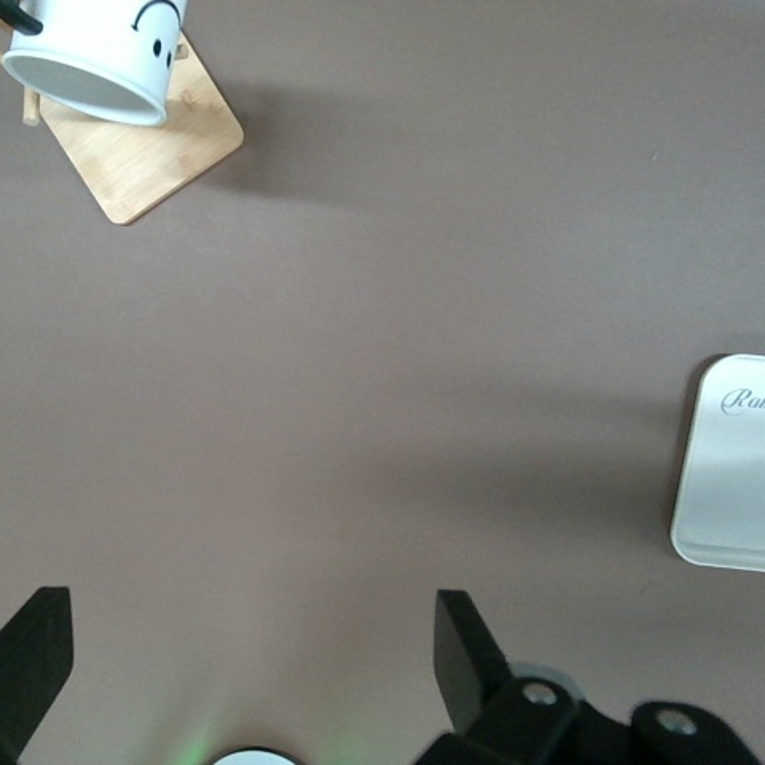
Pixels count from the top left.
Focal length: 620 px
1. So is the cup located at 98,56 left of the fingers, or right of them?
Left
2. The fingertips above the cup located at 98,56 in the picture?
No
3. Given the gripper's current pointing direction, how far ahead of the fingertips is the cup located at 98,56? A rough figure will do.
18 centimetres
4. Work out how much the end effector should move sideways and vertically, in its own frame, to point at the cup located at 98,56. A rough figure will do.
Left 9 centimetres, up 22 centimetres
